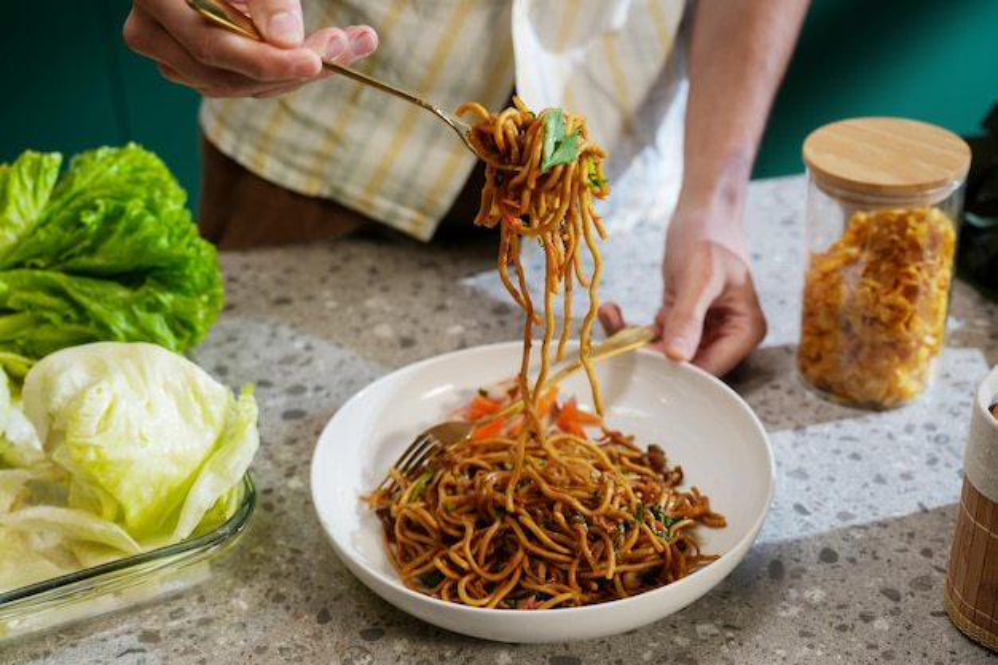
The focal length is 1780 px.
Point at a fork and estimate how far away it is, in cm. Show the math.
Position in the image: (466, 428)
Endpoints: (377, 488), (648, 329)
Size in the image = √((648 - 377)² + (488 - 329)²) = 314 px
Real size ≈ 16.5 cm
Depth = focal length × real size / size in the image = 1780 × 16.5 / 314 = 93.5 cm
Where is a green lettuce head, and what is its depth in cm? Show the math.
Position in the image: (141, 439)
Endpoints: (27, 373), (236, 495)
Size in the image = √((236 - 27)² + (495 - 373)²) = 242 px
Real size ≈ 11.8 cm
Depth = focal length × real size / size in the image = 1780 × 11.8 / 242 = 86.8 cm
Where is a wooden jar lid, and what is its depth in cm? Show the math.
Position in the image: (887, 157)
Endpoints: (804, 152), (970, 161)
Size in the image = √((970 - 804)² + (161 - 152)²) = 166 px
Real size ≈ 8.8 cm
Depth = focal length × real size / size in the image = 1780 × 8.8 / 166 = 94.4 cm
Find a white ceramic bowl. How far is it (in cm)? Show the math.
Position in the image: (630, 410)
Endpoints: (311, 483), (770, 471)
Size in the image = √((770 - 311)² + (483 - 471)²) = 459 px
Real size ≈ 24.1 cm
Depth = focal length × real size / size in the image = 1780 × 24.1 / 459 = 93.5 cm
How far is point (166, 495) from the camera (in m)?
0.868
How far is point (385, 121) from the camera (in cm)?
114.0
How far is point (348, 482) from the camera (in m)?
0.922
